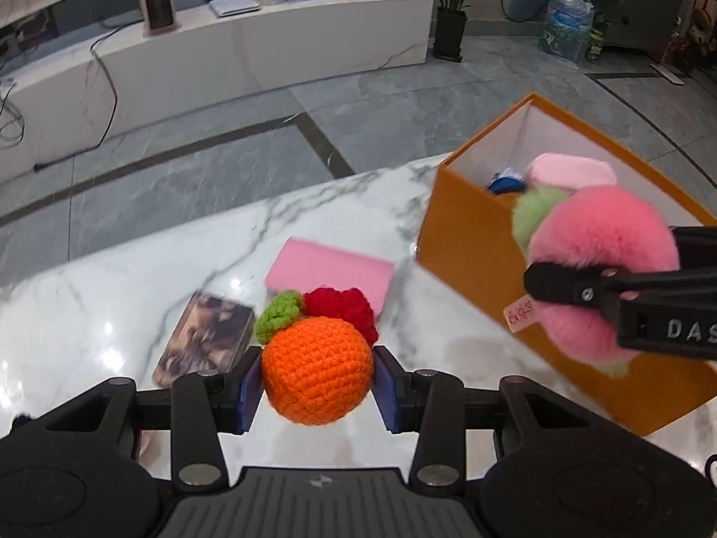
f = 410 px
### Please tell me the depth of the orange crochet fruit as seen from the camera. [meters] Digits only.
0.124

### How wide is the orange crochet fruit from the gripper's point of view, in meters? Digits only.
0.037

